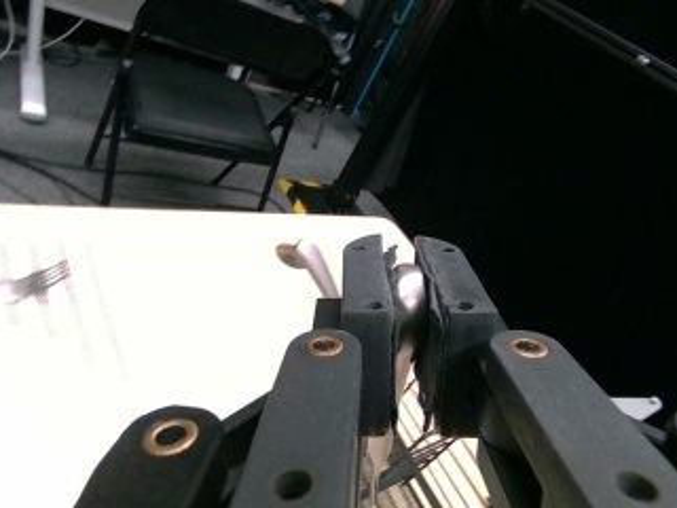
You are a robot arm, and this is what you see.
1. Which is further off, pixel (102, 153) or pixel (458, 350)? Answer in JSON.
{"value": "pixel (102, 153)"}
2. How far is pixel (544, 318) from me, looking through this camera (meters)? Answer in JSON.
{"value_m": 1.30}
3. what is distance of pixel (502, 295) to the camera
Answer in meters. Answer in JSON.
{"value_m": 1.42}
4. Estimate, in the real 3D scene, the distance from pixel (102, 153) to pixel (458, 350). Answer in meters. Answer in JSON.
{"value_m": 1.77}
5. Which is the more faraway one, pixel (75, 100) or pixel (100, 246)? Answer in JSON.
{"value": "pixel (75, 100)"}
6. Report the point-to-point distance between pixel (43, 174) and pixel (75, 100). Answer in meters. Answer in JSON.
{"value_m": 0.51}
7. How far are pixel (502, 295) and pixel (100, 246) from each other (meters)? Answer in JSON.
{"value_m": 1.22}
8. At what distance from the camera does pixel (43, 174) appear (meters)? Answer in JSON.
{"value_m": 1.43}
